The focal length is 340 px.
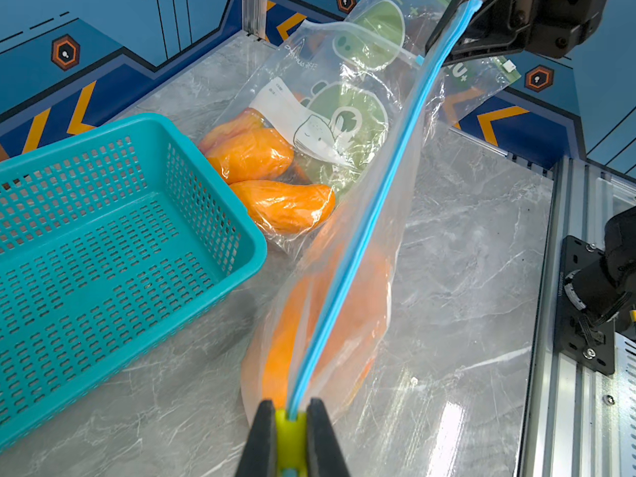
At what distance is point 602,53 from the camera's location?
1.923 ft

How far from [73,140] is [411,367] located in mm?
474

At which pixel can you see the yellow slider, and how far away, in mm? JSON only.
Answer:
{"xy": [290, 439], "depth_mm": 86}

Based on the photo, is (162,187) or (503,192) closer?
(162,187)

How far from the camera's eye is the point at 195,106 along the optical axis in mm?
605

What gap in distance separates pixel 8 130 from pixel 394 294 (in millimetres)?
567

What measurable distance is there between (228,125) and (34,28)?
267 millimetres

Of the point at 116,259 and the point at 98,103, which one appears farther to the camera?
the point at 98,103

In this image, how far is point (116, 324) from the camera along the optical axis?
383 mm

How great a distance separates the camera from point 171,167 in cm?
44.5

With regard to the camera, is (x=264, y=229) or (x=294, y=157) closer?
(x=264, y=229)

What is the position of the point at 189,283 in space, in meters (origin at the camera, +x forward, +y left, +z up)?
(0.428, 0.164, -0.053)

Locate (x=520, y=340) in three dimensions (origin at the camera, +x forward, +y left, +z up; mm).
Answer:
(480, -263, -124)

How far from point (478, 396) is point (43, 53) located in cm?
69.3

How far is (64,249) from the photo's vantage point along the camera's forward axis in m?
0.417

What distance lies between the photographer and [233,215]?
0.372 metres

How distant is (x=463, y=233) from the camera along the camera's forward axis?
558mm

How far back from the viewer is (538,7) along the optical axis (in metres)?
0.238
